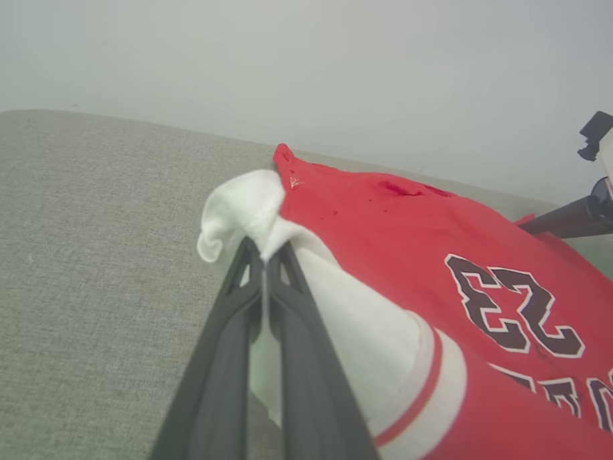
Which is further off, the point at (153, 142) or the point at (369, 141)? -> point at (369, 141)
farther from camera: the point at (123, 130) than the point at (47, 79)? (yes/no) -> No
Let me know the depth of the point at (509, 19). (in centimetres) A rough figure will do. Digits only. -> 48
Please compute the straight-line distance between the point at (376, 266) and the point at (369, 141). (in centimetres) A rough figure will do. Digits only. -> 39
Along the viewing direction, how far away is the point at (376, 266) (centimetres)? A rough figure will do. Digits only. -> 25
